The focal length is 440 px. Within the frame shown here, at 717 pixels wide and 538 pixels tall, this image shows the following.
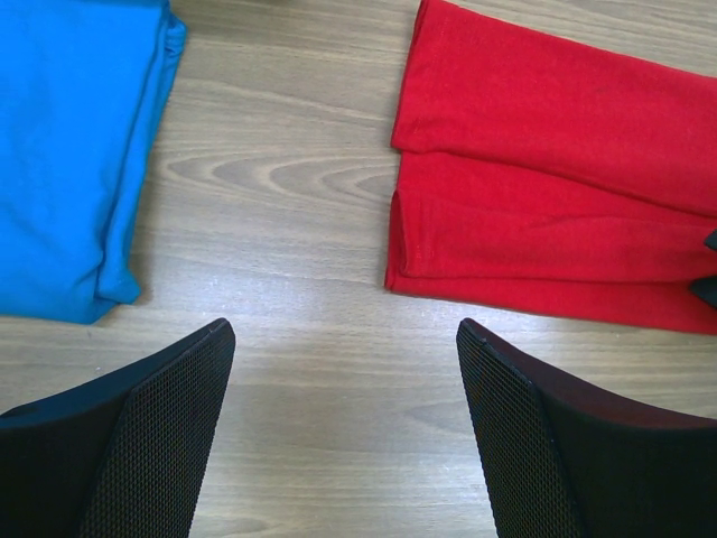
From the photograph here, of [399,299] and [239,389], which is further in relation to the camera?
[399,299]

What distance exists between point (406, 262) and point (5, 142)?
0.765ft

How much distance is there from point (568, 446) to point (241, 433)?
225mm

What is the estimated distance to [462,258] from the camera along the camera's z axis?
0.924 feet

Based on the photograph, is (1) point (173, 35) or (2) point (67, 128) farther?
(1) point (173, 35)

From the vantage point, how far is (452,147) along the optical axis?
295mm

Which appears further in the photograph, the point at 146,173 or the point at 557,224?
the point at 557,224

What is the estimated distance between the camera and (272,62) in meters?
0.294

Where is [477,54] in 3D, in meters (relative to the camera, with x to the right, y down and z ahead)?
(0.082, -0.156, 0.308)

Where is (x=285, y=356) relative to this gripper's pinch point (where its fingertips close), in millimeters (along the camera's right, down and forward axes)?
(-40, 32, 120)

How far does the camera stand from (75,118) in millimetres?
245

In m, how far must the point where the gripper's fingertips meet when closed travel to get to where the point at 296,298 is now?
0.130

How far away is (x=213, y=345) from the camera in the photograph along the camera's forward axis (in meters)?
0.131

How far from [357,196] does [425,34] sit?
12.3 cm

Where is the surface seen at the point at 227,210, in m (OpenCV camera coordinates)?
(-0.084, -0.040, 0.276)

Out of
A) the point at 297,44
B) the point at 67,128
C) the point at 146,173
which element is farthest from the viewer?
the point at 297,44

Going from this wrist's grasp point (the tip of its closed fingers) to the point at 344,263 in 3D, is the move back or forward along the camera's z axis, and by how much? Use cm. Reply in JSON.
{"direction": "forward", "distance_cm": 13.3}

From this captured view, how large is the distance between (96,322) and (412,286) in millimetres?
190

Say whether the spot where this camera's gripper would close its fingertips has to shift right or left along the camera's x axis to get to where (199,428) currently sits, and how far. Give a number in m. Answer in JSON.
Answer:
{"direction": "left", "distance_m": 0.038}

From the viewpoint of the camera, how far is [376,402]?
0.273 metres

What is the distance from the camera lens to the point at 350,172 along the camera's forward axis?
0.955ft

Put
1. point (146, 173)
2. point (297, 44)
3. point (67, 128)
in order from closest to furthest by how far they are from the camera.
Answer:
point (67, 128) → point (146, 173) → point (297, 44)

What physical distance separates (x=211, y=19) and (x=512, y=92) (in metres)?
0.213

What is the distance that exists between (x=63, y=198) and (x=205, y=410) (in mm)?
178

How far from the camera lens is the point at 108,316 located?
0.257 m

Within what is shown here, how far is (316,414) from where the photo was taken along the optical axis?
267 millimetres

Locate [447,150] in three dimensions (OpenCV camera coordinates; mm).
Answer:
(58, -84, 297)
